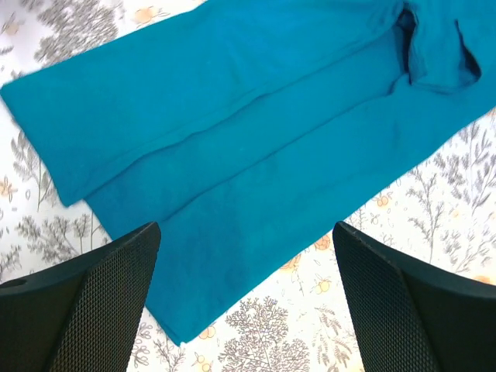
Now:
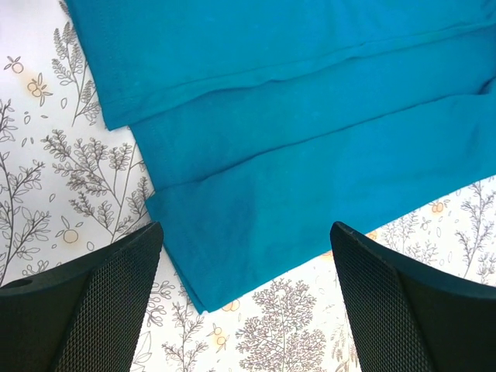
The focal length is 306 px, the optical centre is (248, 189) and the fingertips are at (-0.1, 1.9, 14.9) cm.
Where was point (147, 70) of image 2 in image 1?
[89, 153]
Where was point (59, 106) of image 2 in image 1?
[24, 198]
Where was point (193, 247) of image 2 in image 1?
[160, 288]
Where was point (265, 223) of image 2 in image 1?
[220, 252]
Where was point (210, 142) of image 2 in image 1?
[154, 195]
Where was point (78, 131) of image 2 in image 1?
[43, 214]
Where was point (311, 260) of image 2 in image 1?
[271, 276]
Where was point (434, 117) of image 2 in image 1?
[352, 124]
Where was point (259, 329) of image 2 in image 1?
[239, 350]
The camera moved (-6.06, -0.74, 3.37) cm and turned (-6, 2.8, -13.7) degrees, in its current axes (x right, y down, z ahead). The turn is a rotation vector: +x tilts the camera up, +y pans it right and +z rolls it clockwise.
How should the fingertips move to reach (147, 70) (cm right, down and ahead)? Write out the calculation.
Match in image 1: (89, 153)
Lens distortion: small
Corrected for the turn = (89, 153) rotated by (6, -2.8, 13.7) degrees = (83, 78)
Disparity in x = 83 - 147 = -64 px
Pixels from centre = 83 - 248 = -165 px
Depth = (focal length * move right - pixels from centre * move ahead) / disparity = (306 * (-6.06) - (-165) * 3.37) / (-64) = (-1854.36 - (-556.05)) / (-64) = -1298.31 / (-64) = 20.3 cm
Right of the camera = (x - centre x) * depth / focal length = (147 - 248) * 20.3 / 306 = -6.7 cm
Down from the camera = (y - centre y) * depth / focal length = (70 - 189) * 20.3 / 306 = -7.9 cm
From the fingertips = (right, down, depth) - fingertips = (-6.7, -7.9, 20.3) - (-0.1, 1.9, 14.9) = (-6.6, -9.8, 5.4) cm
Between the fingers? no
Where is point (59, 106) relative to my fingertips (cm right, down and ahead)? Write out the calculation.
Match in image 1: (24, 198)
Lens distortion: small
Corrected for the turn = (24, 198) rotated by (6, -2.8, 13.7) degrees = (6, 108)
Disparity in x = 6 - 59 = -53 px
Pixels from centre = 6 - 248 = -242 px
Depth = (focal length * move right - pixels from centre * move ahead) / disparity = (306 * (-6.06) - (-242) * 3.37) / (-53) = (-1854.36 - (-815.54)) / (-53) = -1038.82 / (-53) = 19.6 cm
Right of the camera ≈ -12.3 cm
Down from the camera ≈ -5.4 cm
From the fingertips = (right, down, depth) - fingertips = (-12.3, -5.4, 19.6) - (-0.1, 1.9, 14.9) = (-12.2, -7.3, 4.7) cm
Between the fingers? no
